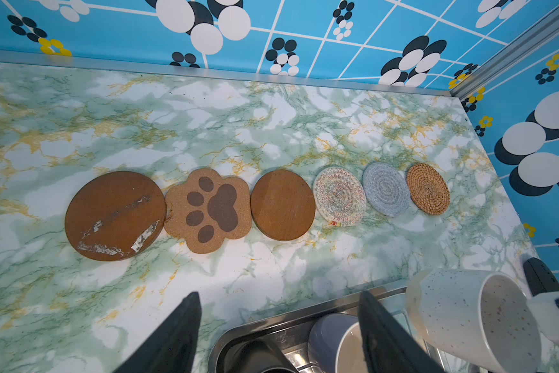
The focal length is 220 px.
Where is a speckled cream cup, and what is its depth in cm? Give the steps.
Location: (467, 319)
Edges: (459, 358), (495, 272)
Size in the image = √((495 − 459)² + (358 − 272)²) = 93 px
Actual size ≈ 9.3 cm
Depth = focal length × actual size ÷ size in the image = 220 × 9.3 ÷ 93 = 22.0 cm
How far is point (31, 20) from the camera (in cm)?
31.5
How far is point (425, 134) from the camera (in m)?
0.528
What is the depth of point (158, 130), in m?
0.345
